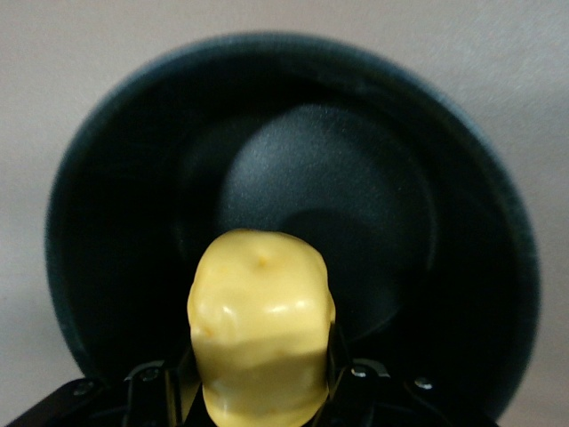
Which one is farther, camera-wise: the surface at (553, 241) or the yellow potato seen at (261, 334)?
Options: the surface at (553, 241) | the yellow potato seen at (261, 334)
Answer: the surface at (553, 241)
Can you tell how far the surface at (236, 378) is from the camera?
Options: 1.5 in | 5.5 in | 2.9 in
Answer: 5.5 in
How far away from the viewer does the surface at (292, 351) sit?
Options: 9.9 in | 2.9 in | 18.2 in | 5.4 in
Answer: 5.4 in
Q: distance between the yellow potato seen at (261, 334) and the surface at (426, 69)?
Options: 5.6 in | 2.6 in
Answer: 5.6 in
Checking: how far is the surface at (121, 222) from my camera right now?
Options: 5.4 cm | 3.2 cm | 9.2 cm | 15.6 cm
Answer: 15.6 cm
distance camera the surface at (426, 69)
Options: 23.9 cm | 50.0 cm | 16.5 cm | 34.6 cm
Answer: 16.5 cm
